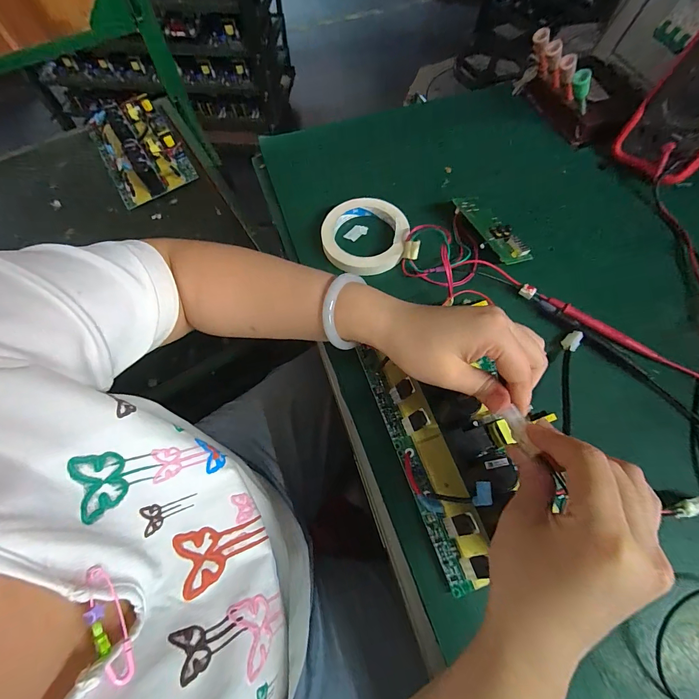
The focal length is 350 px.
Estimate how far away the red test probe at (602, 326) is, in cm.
37.1
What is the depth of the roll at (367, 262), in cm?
42.0
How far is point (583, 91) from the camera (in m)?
0.442
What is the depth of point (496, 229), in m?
0.406
